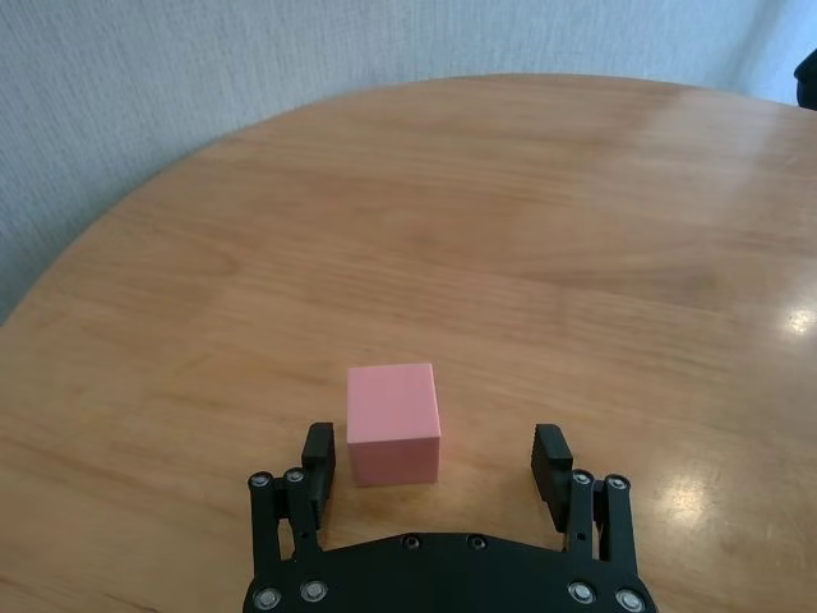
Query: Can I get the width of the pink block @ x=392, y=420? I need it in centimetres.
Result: 2.9 centimetres
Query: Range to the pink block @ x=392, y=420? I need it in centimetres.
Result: 16.1 centimetres
